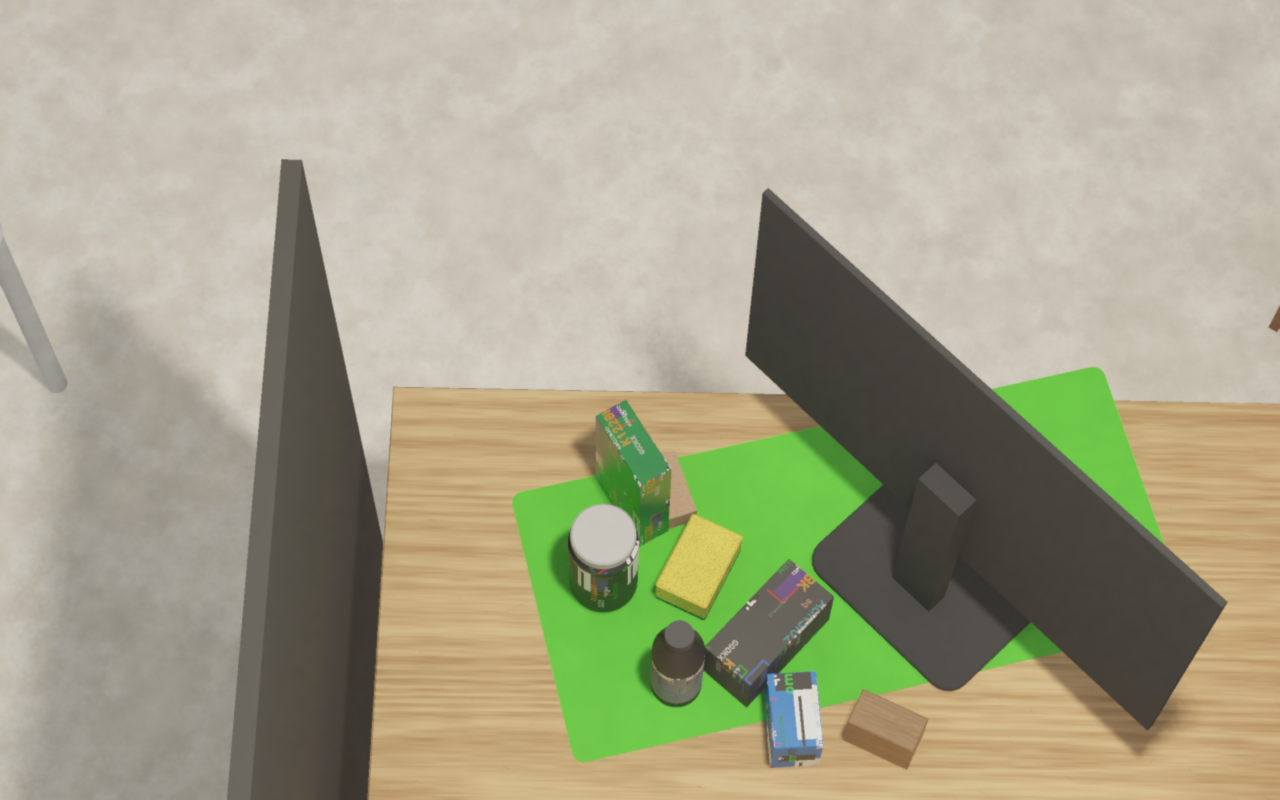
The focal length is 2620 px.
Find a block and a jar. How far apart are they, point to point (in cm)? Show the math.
Block: at (885, 729), depth ≈ 270.1 cm
Jar: at (603, 558), depth ≈ 269.4 cm
Difference in the image plane ≈ 34.0 cm
Depth difference = 270.1 - 269.4 = 0.7 cm
Straight-line distance = √(difference in the image plane² + depth difference²) = √(34.0² + 0.7²) = 34.0 cm
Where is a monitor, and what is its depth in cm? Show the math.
Pixel: (962, 494)
Edges: (746, 343), (1158, 714)
Span in the image = √((1158 - 746)² + (714 - 343)²) = 554 px
Actual span ≈ 57.5 cm
Depth = focal length × actual span / span in the image = 2620 × 57.5 / 554 = 271.9 cm
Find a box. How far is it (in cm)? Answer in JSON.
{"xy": [633, 471], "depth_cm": 270.1}
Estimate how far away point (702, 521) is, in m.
2.820
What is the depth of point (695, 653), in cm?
267.0
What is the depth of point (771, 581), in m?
2.757
